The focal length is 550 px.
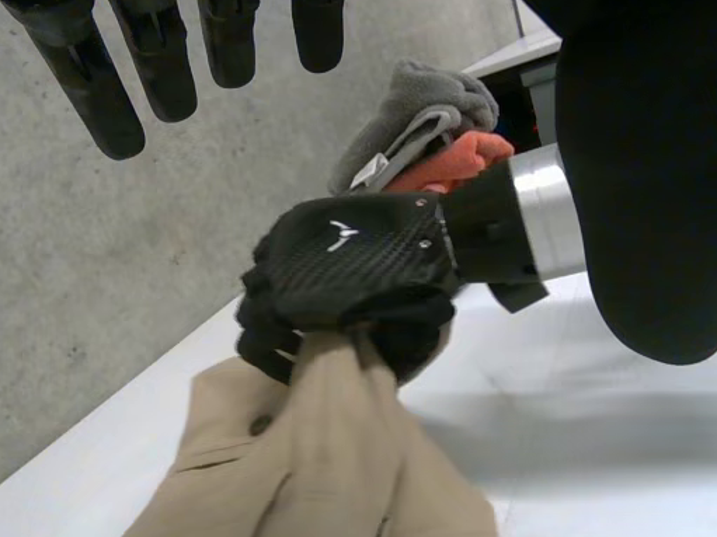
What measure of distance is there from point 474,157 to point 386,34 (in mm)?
1009

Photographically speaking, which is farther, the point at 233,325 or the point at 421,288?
the point at 233,325

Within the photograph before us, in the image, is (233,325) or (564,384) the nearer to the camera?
(564,384)

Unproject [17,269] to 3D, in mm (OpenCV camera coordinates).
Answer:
(-393, 1, 616)

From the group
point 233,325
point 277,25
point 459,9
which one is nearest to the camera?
point 233,325

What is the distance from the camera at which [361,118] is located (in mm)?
1310

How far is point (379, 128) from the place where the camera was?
0.614 meters

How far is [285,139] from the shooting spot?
3.478 ft

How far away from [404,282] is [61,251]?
0.559m

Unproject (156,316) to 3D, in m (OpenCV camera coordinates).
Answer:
(-0.286, 0.068, 0.767)

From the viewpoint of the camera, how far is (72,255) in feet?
2.212

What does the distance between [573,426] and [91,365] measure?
573 millimetres

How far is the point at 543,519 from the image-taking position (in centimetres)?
29.9

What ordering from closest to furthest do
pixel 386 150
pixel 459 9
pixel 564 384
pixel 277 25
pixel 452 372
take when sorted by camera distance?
pixel 564 384 < pixel 452 372 < pixel 386 150 < pixel 277 25 < pixel 459 9

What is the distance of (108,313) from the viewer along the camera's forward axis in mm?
706

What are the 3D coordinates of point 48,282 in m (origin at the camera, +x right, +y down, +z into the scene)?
(-0.373, 0.017, 0.645)

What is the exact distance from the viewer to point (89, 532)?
1.403 feet

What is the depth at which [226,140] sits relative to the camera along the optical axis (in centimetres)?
92.7

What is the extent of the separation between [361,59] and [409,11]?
377 mm

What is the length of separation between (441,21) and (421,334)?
69.17 inches

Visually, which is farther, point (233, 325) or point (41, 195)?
point (233, 325)

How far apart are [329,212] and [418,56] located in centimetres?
146.0

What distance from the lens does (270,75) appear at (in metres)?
1.043
